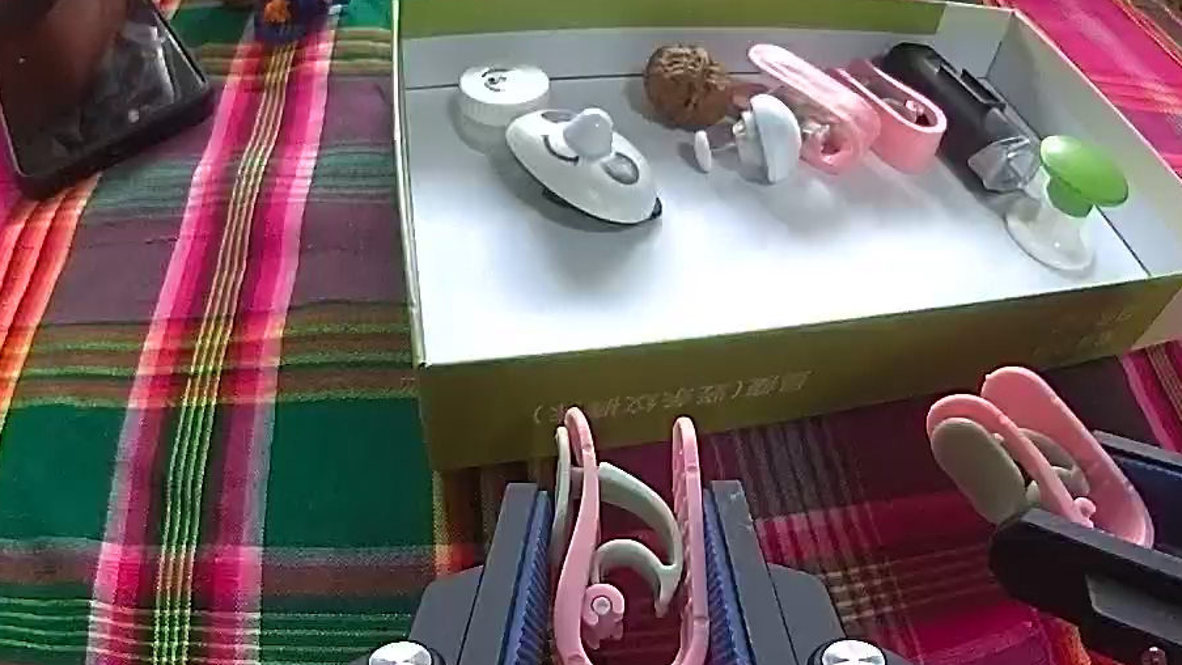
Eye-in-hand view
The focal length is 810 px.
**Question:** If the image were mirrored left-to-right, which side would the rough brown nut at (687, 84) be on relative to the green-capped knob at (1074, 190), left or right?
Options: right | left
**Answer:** right

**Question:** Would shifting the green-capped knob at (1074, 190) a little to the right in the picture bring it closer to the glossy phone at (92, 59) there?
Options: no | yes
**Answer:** no

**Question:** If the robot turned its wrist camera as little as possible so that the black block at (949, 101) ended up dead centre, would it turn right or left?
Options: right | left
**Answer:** right

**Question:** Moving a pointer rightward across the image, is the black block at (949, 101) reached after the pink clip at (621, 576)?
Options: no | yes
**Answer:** yes

